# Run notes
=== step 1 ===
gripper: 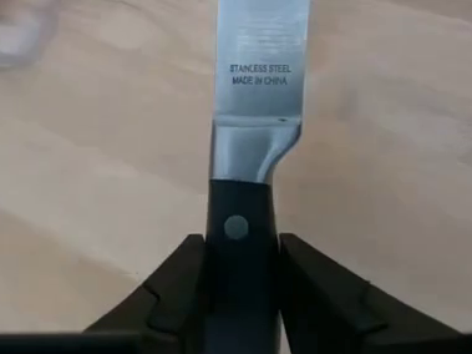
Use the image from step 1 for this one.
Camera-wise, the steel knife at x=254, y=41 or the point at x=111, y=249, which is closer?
the steel knife at x=254, y=41
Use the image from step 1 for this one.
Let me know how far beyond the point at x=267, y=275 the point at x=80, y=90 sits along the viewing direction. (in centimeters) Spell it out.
nine centimetres
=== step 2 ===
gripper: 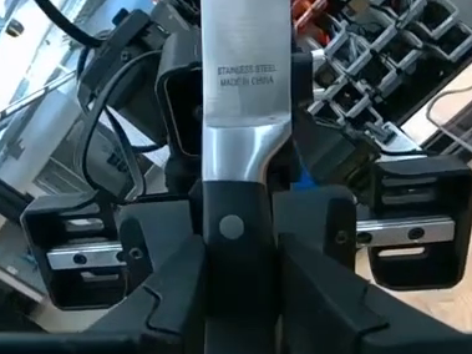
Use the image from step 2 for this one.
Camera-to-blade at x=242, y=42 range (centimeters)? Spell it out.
ten centimetres
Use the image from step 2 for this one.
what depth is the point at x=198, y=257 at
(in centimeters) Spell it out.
nine centimetres
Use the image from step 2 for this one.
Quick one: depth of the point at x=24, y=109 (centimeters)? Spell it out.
four hundred seventy-eight centimetres
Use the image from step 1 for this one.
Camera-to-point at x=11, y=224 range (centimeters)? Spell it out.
nineteen centimetres
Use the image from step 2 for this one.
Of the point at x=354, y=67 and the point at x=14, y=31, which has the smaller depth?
the point at x=354, y=67
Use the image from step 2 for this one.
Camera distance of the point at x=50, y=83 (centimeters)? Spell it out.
four hundred ninety-four centimetres
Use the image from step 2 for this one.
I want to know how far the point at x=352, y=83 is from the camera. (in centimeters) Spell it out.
two hundred thirteen centimetres
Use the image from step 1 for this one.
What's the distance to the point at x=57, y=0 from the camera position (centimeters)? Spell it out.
nineteen centimetres
